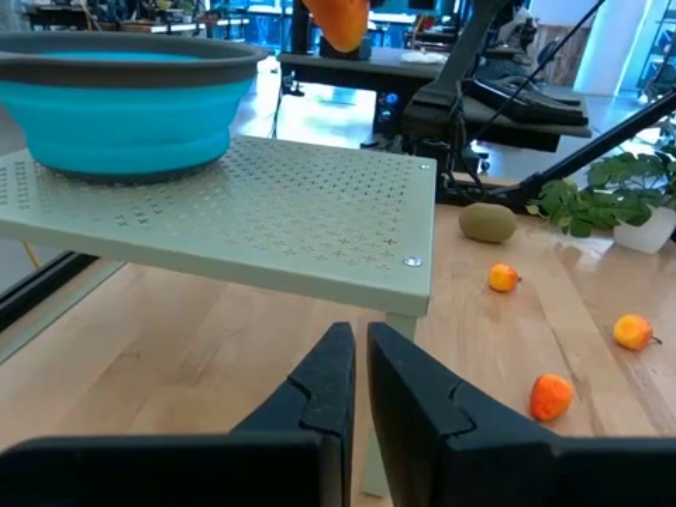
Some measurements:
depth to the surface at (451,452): 0.057 meters
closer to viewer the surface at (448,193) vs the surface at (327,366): the surface at (327,366)
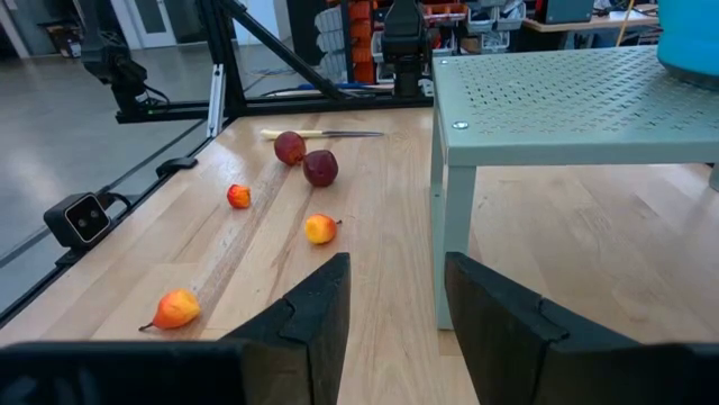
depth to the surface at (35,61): 5.089 meters
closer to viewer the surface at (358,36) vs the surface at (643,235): the surface at (643,235)
